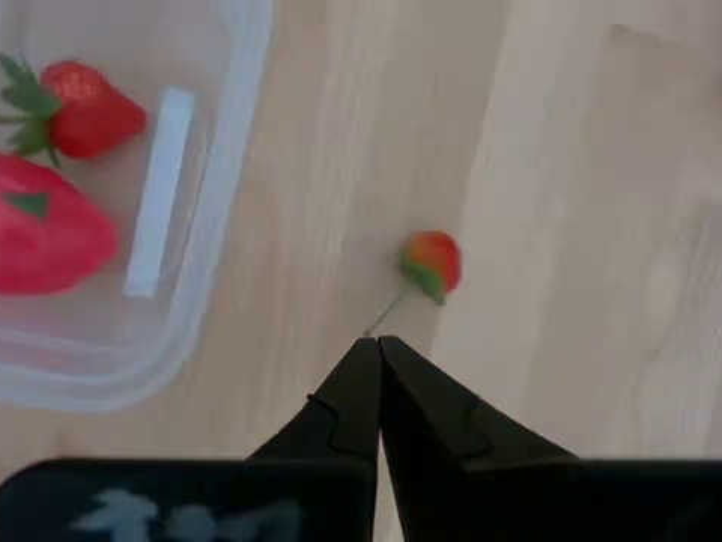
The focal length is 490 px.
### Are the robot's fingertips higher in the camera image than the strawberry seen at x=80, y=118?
no

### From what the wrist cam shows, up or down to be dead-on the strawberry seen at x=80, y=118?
up

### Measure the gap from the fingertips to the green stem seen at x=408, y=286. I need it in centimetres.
10.1 centimetres

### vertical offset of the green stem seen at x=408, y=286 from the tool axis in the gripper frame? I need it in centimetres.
down 2.2 centimetres

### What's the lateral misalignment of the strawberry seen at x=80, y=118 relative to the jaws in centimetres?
left 9.5 centimetres

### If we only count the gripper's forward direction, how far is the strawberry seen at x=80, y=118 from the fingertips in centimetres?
7.6 centimetres

